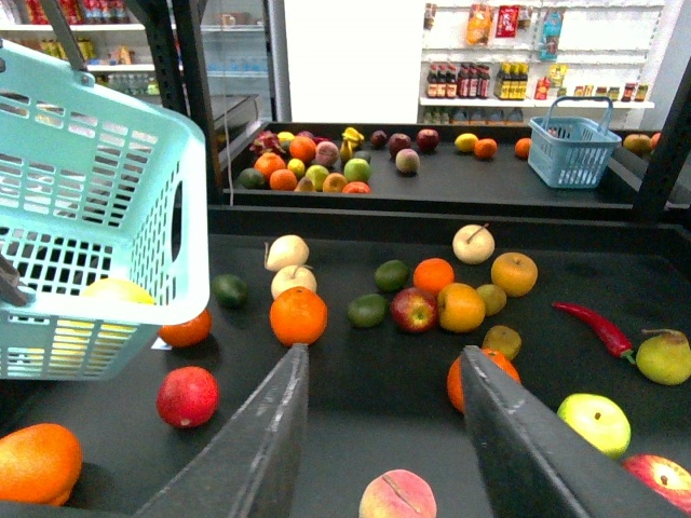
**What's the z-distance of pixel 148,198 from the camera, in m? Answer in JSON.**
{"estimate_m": 0.536}

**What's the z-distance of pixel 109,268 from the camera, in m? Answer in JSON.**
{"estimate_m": 0.559}

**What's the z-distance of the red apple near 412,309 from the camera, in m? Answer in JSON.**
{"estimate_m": 0.740}

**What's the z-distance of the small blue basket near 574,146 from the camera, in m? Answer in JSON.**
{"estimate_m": 1.389}

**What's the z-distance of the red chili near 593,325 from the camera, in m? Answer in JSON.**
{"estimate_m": 0.760}

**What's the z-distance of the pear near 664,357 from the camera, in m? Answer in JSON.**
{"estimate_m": 0.625}

